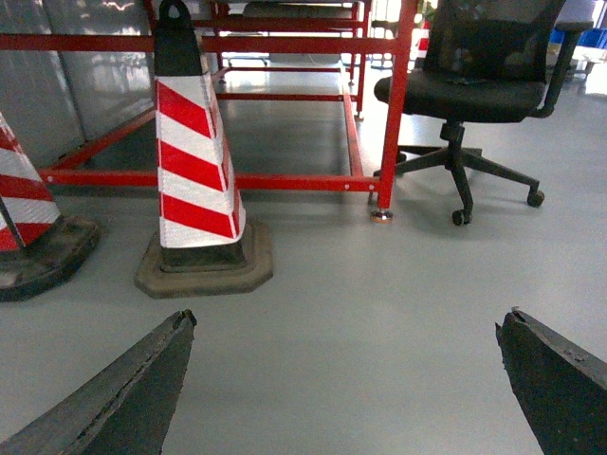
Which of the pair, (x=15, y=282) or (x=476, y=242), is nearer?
(x=15, y=282)

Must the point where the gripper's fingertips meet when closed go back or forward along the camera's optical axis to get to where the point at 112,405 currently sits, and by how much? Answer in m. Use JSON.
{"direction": "back", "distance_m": 0.031}

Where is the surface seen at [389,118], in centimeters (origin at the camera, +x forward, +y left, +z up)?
(114.4, -24.0, 35.4)

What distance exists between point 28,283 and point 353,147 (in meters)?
1.167

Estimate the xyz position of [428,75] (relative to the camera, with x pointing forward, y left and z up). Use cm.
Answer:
(140.2, -44.0, 59.7)

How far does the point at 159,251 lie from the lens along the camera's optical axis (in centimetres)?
109.3

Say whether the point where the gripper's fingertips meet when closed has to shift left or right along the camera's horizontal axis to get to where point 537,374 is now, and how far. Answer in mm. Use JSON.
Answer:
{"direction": "right", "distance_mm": 41}

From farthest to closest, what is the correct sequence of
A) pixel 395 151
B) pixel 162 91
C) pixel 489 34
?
pixel 489 34 > pixel 395 151 > pixel 162 91

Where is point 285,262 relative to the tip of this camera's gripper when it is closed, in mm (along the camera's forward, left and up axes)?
(1015, 78, -54)

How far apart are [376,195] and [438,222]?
11.22 inches

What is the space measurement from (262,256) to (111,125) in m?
1.383

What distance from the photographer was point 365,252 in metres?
1.159

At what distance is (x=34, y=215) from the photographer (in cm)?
101.5

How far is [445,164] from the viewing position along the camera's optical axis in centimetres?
149.5

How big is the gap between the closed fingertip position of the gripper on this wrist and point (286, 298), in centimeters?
89.4

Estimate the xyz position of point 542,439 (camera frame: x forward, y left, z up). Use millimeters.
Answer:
(85, -52, -46)

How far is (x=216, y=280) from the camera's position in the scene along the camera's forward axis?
39.07 inches

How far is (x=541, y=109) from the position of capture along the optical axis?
122.4 cm

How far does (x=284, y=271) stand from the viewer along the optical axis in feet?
3.526

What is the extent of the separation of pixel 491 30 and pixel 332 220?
36.47 inches

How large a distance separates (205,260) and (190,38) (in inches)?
20.89

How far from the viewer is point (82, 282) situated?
3.376ft

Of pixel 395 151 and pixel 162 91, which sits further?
pixel 395 151

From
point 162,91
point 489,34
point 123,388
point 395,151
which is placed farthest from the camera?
point 489,34

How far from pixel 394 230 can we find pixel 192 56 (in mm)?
796

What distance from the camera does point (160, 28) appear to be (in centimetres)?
80.6

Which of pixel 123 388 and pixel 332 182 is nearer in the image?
pixel 123 388
